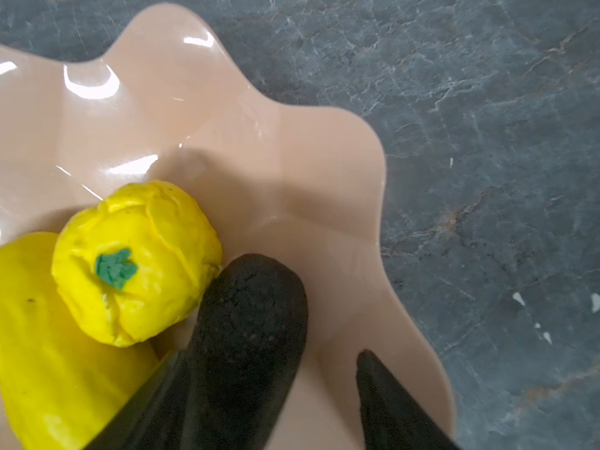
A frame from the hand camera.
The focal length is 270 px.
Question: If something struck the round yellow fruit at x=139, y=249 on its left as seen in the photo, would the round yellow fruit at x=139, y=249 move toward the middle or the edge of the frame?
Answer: The middle

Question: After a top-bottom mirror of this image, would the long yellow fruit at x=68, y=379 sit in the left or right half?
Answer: Left

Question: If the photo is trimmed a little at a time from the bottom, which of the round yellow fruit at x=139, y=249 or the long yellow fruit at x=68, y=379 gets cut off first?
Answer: The long yellow fruit

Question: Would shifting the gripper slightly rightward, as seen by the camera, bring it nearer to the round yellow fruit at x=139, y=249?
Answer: No

